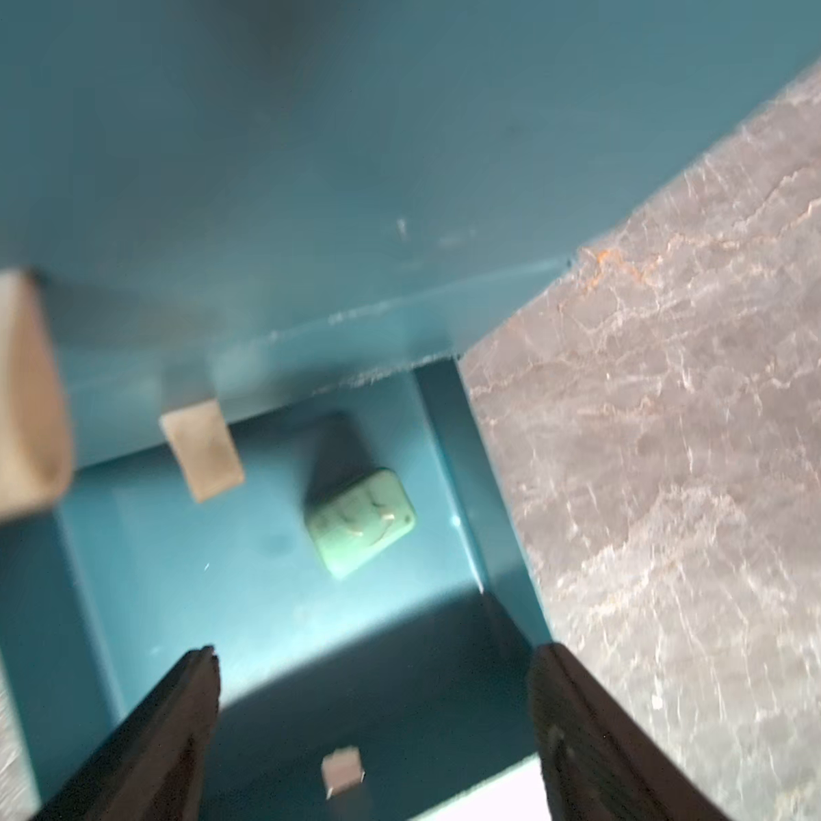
remaining fingertip advance to the green plug @ (362, 522) in centimeters? Leave out the unit. -> 7.9
